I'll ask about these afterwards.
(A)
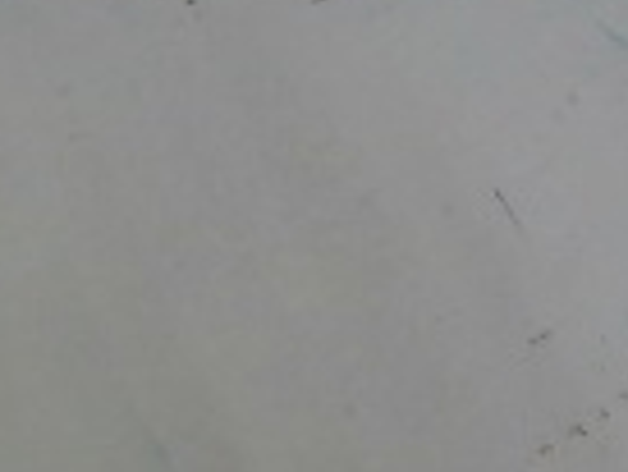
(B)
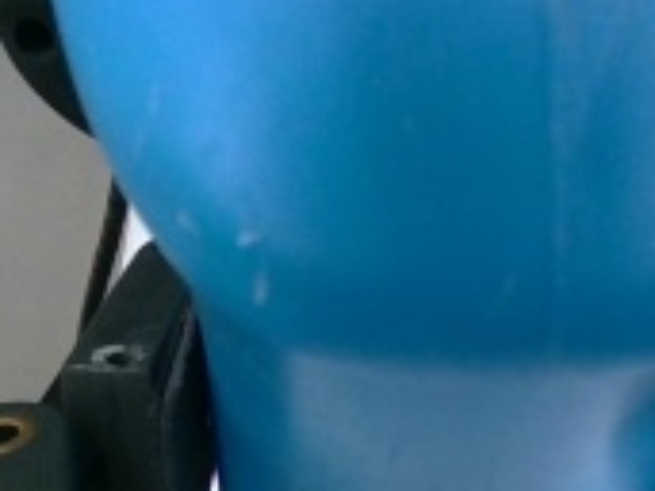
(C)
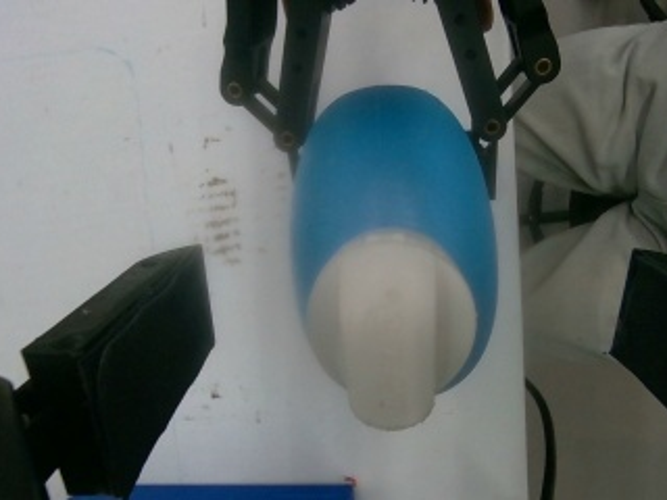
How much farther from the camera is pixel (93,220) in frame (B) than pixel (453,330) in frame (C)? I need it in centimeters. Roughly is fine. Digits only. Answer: 123
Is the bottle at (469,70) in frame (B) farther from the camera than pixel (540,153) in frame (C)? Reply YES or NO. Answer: NO
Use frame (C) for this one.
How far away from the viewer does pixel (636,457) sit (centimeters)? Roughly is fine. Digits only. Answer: 97
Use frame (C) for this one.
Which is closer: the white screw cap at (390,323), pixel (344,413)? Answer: white screw cap at (390,323)
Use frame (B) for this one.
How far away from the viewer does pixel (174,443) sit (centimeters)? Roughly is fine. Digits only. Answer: 7
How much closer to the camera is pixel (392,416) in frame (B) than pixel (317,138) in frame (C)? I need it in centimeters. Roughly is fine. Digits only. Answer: 6
